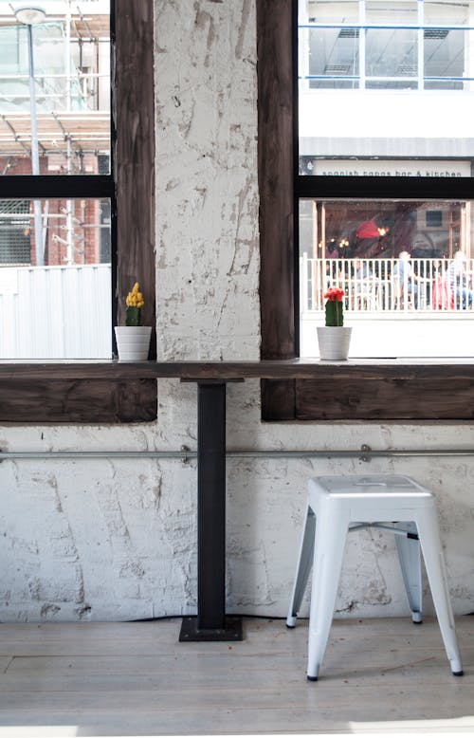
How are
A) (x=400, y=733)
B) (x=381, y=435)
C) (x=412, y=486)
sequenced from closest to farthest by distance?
(x=400, y=733), (x=412, y=486), (x=381, y=435)

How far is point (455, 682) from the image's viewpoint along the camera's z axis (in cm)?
228

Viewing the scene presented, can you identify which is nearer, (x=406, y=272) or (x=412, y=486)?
(x=412, y=486)

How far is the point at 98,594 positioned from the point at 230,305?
1211mm

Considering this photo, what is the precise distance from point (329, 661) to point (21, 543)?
122 cm

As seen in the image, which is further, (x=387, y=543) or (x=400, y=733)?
(x=387, y=543)

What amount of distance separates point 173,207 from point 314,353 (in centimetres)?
80

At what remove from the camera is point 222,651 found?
251 cm

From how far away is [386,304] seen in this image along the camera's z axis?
2984 mm

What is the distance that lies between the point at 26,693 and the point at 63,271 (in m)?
1.55

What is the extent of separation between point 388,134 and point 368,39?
1.29ft

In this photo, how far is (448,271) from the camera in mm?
2975

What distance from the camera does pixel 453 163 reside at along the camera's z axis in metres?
2.96

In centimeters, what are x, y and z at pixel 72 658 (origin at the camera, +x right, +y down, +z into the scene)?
(-55, 97, 245)

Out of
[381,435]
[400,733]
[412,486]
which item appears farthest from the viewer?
[381,435]

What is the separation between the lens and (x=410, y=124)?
2.97 m

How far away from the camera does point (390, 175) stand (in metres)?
2.95

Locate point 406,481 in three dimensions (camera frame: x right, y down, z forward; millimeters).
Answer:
(575, 381, 2490)

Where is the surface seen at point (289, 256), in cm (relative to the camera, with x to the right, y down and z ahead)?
(21, -44, 288)

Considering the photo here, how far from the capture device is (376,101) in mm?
2965

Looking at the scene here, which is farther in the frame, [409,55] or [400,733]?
[409,55]

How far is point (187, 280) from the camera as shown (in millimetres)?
2771

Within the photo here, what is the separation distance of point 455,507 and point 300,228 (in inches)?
49.3
